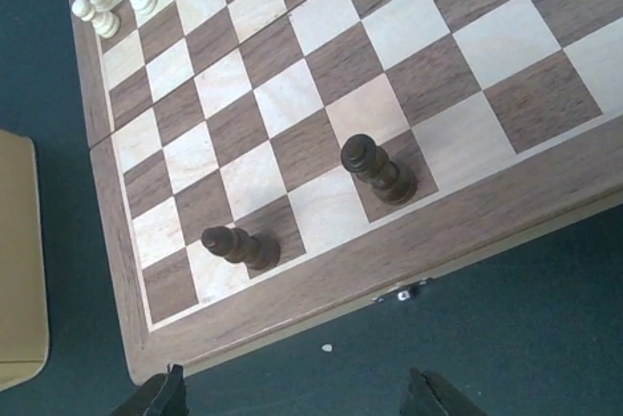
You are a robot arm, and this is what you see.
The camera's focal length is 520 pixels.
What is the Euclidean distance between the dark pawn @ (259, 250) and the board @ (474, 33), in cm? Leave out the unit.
12.4
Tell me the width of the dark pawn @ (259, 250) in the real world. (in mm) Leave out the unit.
13
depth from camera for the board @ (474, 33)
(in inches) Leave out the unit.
8.2
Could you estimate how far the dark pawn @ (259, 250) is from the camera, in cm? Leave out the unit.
22.2
